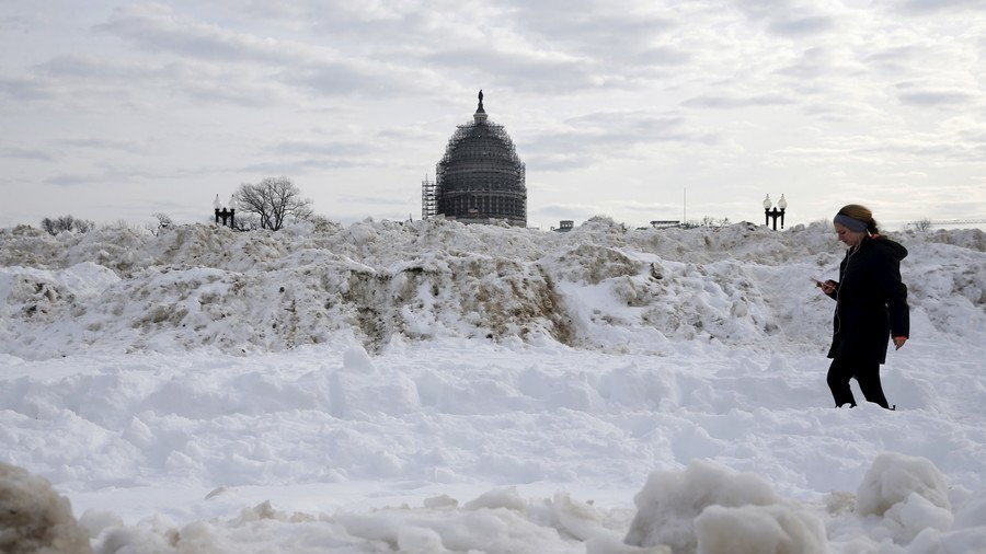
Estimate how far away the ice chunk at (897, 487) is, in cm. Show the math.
Edge pixels: (857, 490), (947, 483)
Real size ≈ 31.7 cm
Size in pixels = √((947 - 857)² + (490 - 483)²) = 90 px
Focal length ≈ 810 px
Distance = focal length · real size / size in pixels = 810 · 31.7 / 90 = 285.3 cm
